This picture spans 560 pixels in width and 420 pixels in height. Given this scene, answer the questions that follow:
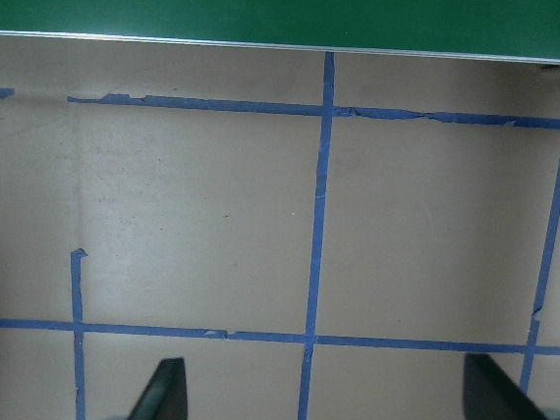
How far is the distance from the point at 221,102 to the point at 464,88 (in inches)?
9.17

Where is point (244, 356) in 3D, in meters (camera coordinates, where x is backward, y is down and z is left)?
(-0.493, 0.158, 0.038)

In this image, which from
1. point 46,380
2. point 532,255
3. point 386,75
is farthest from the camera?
point 46,380

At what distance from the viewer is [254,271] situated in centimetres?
47.2

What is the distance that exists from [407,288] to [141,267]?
0.276m

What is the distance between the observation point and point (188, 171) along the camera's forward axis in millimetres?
451

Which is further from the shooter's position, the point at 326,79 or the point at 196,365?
the point at 196,365

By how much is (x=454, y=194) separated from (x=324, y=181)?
0.430ft

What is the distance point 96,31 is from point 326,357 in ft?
1.251

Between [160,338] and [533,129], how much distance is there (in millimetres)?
436

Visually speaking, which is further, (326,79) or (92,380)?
(92,380)

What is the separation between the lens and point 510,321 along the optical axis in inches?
18.89

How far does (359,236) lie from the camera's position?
462 millimetres

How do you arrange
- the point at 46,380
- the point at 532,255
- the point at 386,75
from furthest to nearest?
1. the point at 46,380
2. the point at 532,255
3. the point at 386,75

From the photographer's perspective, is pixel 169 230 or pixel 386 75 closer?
pixel 386 75

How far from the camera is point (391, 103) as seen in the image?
0.433 metres

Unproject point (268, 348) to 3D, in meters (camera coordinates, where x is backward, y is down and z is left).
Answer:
(-0.491, 0.149, 0.012)

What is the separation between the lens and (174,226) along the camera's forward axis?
0.463 meters

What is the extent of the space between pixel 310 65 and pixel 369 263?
8.15 inches

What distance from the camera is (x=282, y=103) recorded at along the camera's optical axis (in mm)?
435

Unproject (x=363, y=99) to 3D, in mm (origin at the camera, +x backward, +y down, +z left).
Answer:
(-433, -106, -80)

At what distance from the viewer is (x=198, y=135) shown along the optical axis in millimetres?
443

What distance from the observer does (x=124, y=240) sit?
0.468 m
